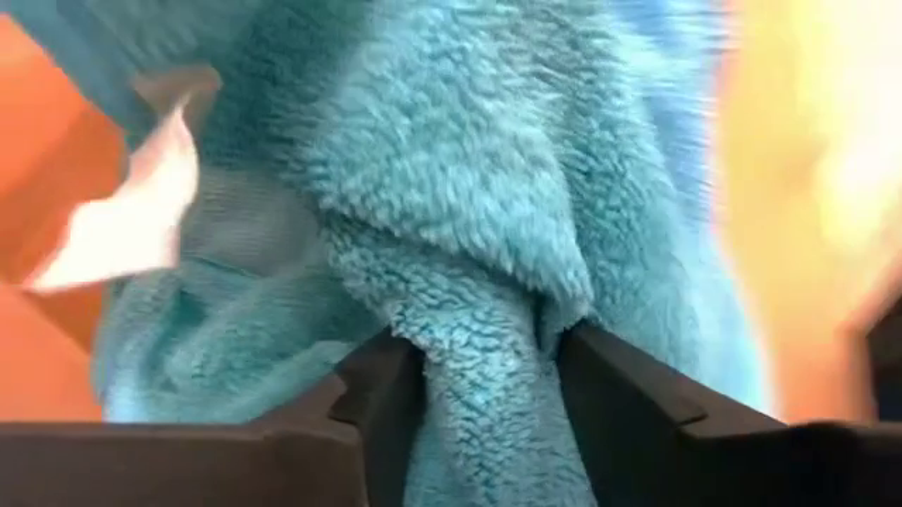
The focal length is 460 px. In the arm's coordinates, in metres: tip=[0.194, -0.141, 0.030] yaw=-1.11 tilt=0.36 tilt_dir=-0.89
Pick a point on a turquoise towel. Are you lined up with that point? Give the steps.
Turquoise towel: pixel (479, 409)
Going straight down, the gripper lands at: (496, 337)
Error right in the image ~ -0.014 m
Error up in the image ~ -0.003 m
Image right, in the arm's axes = (cos(yaw), sin(yaw)) = (cos(-1.11), sin(-1.11)) = (0.445, -0.896)
Image up, in the arm's axes = (-sin(yaw), cos(yaw)) = (0.896, 0.445)
Move = error right * image right + error up * image up = -0.014 * (0.445, -0.896) + (-0.003) * (0.896, 0.445) = (-0.009, 0.011) m
Target = tip + move = (0.194, -0.141) + (-0.009, 0.011) = (0.185, -0.130) m
Length of the move = sqrt((-0.009)**2 + 0.011**2) = 0.014 m
Lined up (within 0.02 m)? 0.014 < 0.02, so yes
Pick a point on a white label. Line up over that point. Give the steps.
White label: pixel (134, 211)
Going straight down, the gripper lands at: (496, 337)
Error right in the image ~ -0.079 m
Error up in the image ~ 0.030 m
Image right, in the arm's axes = (cos(yaw), sin(yaw)) = (cos(-1.11), sin(-1.11)) = (0.445, -0.896)
Image up, in the arm's axes = (-sin(yaw), cos(yaw)) = (0.896, 0.445)
Move = error right * image right + error up * image up = -0.079 * (0.445, -0.896) + 0.030 * (0.896, 0.445) = (-0.008, 0.084) m
Target = tip + move = (0.194, -0.141) + (-0.008, 0.084) = (0.186, -0.057) m
Length of the move = sqrt((-0.008)**2 + 0.084**2) = 0.084 m
Lined up before moving (within 0.02 m)? 0.084 >= 0.02, so no
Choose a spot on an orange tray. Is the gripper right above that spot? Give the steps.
Orange tray: pixel (41, 183)
Going straight down, the gripper lands at: (496, 337)
Error right in the image ~ -0.098 m
Error up in the image ~ 0.037 m
Image right, in the arm's axes = (cos(yaw), sin(yaw)) = (cos(-1.11), sin(-1.11)) = (0.445, -0.896)
Image up, in the arm's axes = (-sin(yaw), cos(yaw)) = (0.896, 0.445)
Move = error right * image right + error up * image up = -0.098 * (0.445, -0.896) + 0.037 * (0.896, 0.445) = (-0.010, 0.104) m
Target = tip + move = (0.194, -0.141) + (-0.010, 0.104) = (0.184, -0.037) m
Length of the move = sqrt((-0.010)**2 + 0.104**2) = 0.104 m
Lined up (within 0.02 m)? 0.104 >= 0.02, so no
